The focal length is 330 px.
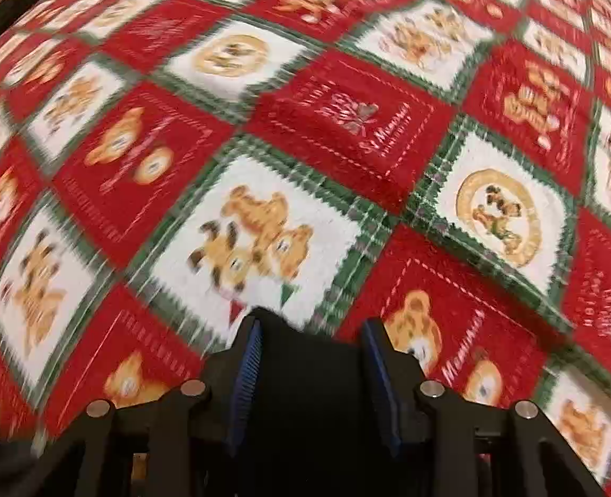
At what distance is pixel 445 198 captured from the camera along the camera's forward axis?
0.486 ft

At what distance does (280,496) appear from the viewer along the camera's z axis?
0.326 feet

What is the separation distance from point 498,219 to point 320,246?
9.1 centimetres

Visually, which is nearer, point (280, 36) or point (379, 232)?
point (379, 232)

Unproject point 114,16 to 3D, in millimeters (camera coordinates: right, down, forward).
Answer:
(-204, -245, 234)

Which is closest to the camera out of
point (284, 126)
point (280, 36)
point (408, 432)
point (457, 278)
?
point (408, 432)

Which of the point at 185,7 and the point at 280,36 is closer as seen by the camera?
the point at 280,36

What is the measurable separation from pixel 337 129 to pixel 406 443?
0.14 m

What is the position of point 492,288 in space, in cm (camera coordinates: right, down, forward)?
(8.3, 1.8, 12.7)

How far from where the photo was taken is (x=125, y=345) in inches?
5.06

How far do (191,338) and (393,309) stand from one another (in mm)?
86

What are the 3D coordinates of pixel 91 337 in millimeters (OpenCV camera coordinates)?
(-104, 44, 130)

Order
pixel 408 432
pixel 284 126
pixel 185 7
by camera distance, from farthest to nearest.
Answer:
1. pixel 185 7
2. pixel 284 126
3. pixel 408 432

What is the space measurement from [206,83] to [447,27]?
0.661 ft

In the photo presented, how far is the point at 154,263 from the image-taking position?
14.2 centimetres

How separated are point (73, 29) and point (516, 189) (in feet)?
1.50

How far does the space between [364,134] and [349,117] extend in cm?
1.5

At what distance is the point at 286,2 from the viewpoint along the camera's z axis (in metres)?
0.22

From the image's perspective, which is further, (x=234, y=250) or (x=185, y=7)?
(x=185, y=7)

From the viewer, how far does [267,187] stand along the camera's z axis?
0.506 ft

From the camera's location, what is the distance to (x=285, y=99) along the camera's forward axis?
0.17 metres

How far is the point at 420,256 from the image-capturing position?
13.8 centimetres

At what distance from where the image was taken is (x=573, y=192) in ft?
0.48
